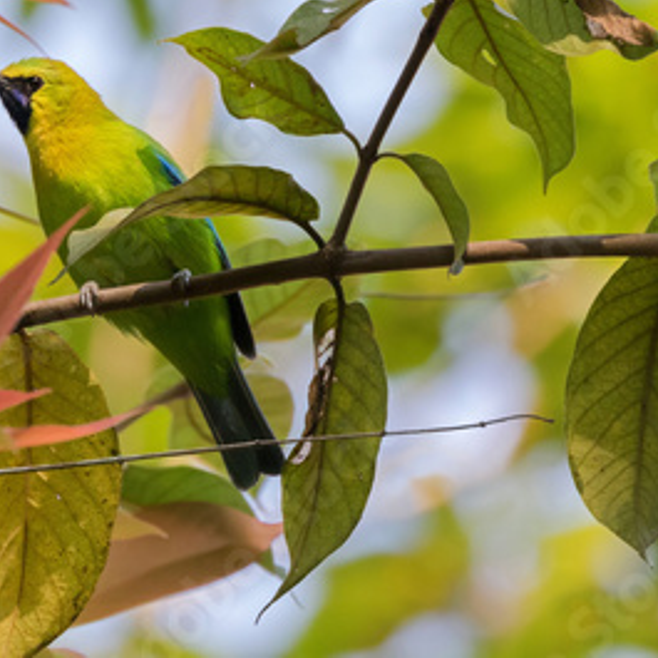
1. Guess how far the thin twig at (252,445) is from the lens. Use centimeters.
68.8 cm
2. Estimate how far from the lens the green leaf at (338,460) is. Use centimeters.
71.4 cm
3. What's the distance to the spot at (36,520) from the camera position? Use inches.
28.1 in
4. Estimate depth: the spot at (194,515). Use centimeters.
82.4 cm
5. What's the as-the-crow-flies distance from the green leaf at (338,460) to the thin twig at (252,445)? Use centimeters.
4.1 cm
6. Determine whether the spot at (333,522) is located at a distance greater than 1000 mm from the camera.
no
